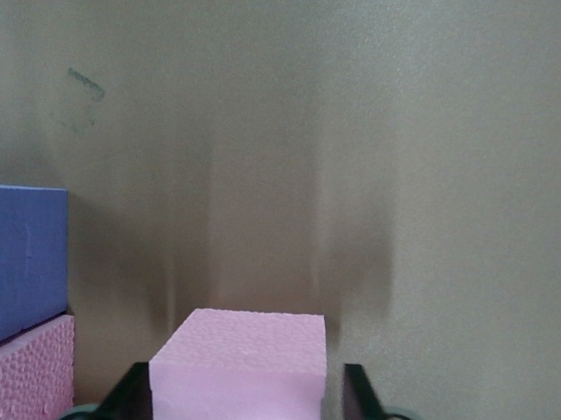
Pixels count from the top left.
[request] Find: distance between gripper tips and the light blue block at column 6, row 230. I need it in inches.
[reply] 4.5 inches away.
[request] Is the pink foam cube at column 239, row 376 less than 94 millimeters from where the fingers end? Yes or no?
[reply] yes
